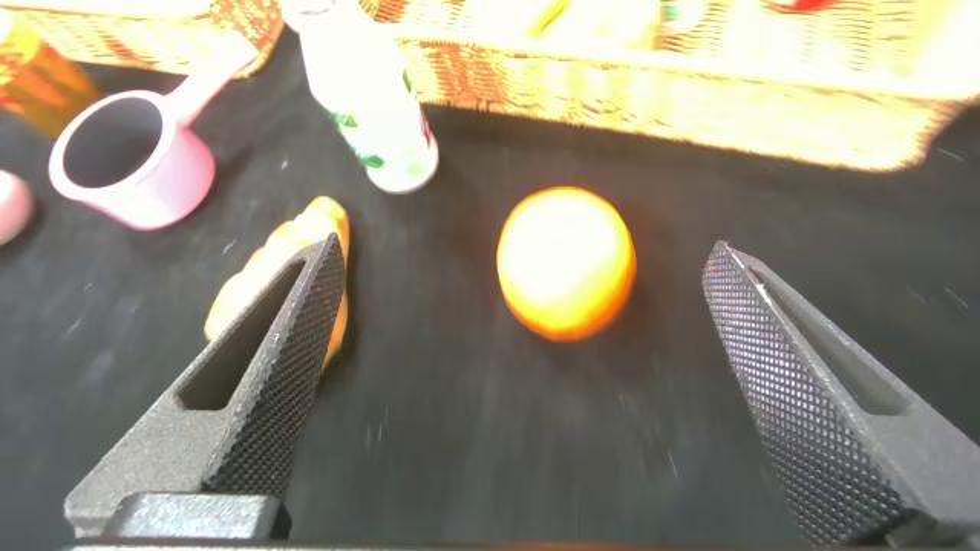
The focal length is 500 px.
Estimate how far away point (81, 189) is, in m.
0.34
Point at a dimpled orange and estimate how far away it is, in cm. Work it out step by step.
Position in the image: (567, 253)
Endpoints: (547, 189), (586, 336)
Size in the image = √((586 - 547)² + (336 - 189)²) = 152 px
Actual size ≈ 7.7 cm
Distance = focal length · actual size / size in the image = 500 · 7.7 / 152 = 25.3 cm
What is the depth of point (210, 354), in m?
0.09
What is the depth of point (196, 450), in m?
0.07
